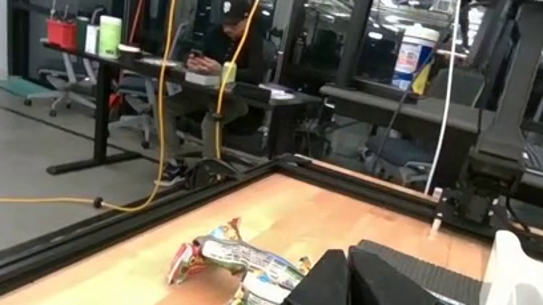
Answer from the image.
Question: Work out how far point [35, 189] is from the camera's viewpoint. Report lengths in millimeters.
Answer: 2649 mm

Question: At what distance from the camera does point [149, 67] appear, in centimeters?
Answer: 248.8 cm

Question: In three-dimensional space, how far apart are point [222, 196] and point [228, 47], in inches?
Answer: 100.3 in

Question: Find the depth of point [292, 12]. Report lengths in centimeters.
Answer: 359.6 cm

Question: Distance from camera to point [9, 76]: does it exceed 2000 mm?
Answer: Yes

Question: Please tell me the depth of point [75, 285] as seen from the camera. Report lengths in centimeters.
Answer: 40.2 cm

